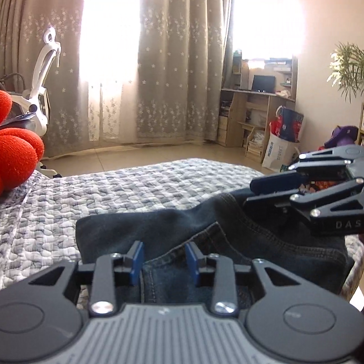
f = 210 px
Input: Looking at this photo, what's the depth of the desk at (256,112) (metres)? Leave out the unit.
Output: 2.27
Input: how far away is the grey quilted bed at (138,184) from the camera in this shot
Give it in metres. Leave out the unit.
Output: 0.41
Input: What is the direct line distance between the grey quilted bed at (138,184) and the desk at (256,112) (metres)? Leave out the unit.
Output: 2.26
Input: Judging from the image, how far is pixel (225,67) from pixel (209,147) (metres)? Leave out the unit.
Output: 1.09
